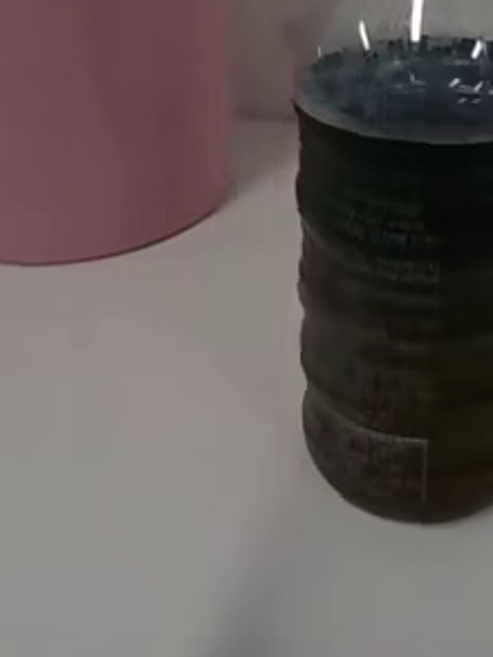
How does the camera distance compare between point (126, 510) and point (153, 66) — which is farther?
point (153, 66)

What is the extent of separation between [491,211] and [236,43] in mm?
300

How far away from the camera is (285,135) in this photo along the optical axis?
1.511 feet

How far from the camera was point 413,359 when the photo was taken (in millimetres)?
214

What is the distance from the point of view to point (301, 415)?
11.38 inches

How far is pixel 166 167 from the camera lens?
1.197 ft

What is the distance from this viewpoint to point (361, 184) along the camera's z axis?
192 millimetres

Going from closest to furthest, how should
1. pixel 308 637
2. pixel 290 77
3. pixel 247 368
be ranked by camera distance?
pixel 308 637 < pixel 247 368 < pixel 290 77

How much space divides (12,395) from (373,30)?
183 millimetres

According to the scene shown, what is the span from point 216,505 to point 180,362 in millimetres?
67

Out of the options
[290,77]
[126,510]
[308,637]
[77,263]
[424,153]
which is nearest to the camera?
[424,153]

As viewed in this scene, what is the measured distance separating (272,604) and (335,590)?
0.02m

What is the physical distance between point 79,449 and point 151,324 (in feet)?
0.21

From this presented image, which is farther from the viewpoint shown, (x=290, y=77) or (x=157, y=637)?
(x=290, y=77)

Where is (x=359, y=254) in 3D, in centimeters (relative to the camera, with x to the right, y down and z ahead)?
(2.6, -1.7, 20.3)

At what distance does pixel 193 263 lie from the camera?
0.36m

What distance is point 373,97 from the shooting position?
0.18 metres

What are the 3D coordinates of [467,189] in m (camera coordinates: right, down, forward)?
(0.048, -0.030, 0.186)

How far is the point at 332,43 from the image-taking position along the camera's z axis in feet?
0.63

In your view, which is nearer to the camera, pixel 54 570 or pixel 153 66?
pixel 54 570

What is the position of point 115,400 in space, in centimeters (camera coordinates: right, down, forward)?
(-4.3, 2.3, 30.2)

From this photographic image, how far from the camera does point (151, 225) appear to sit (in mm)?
373

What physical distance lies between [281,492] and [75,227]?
0.502 ft
